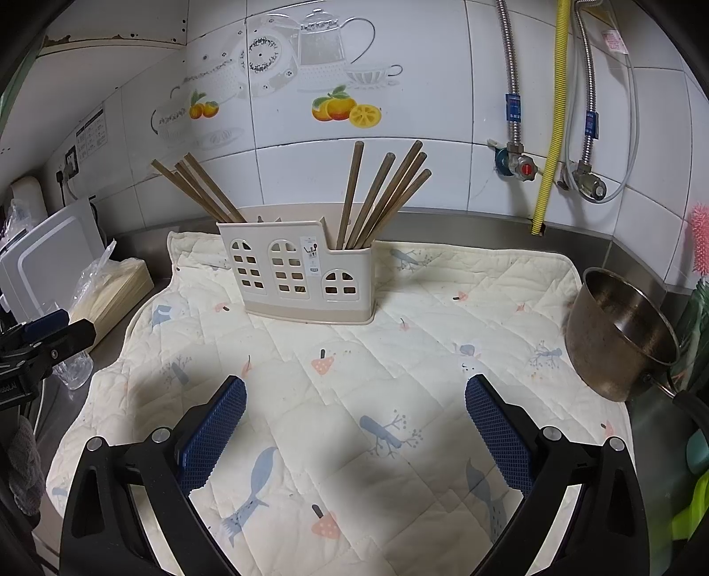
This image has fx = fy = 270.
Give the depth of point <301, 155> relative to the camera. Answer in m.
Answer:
Around 0.368 metres.
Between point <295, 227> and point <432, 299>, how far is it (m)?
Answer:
Around 0.220 metres.
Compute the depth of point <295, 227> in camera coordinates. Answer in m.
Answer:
Around 0.279 metres.
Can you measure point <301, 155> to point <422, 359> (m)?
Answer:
Around 0.335 metres.
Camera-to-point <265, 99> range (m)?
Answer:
Around 0.315 metres.
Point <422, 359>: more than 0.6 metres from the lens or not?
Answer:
Nope.
